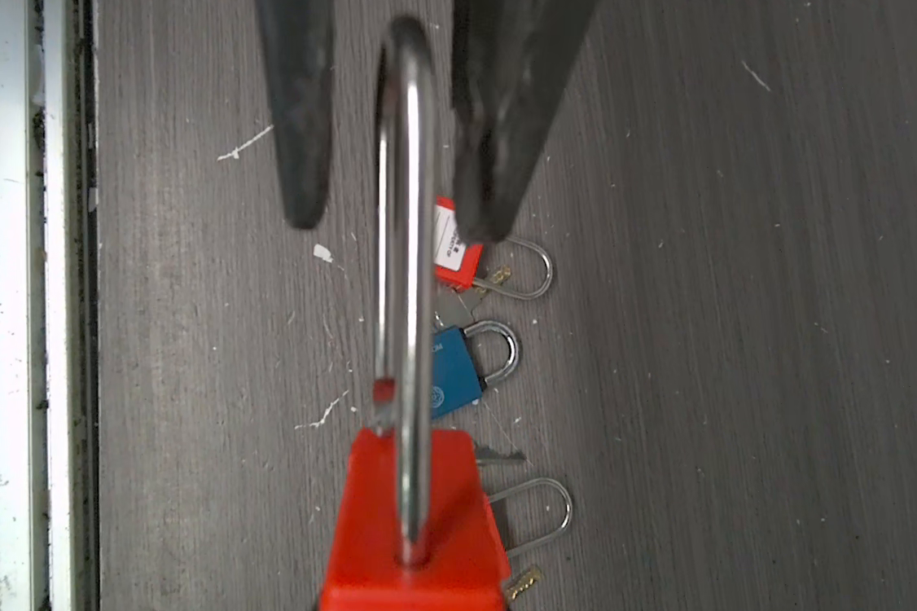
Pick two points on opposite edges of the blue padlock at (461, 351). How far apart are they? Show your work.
Real size ≈ 3.5 cm
Edges: (451, 328), (482, 393)
Size in the image = sqrt((482 - 451)^2 + (393 - 328)^2) = 72 px
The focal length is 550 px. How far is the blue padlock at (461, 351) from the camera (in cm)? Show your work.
Depth = focal length * real size / size in the image = 550 * 3.5 / 72 = 26.7 cm
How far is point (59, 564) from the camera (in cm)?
26.8
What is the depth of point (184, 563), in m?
0.273
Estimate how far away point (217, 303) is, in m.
0.287
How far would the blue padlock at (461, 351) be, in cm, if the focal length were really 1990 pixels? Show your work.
Depth = focal length * real size / size in the image = 1990 * 3.5 / 72 = 96.7 cm
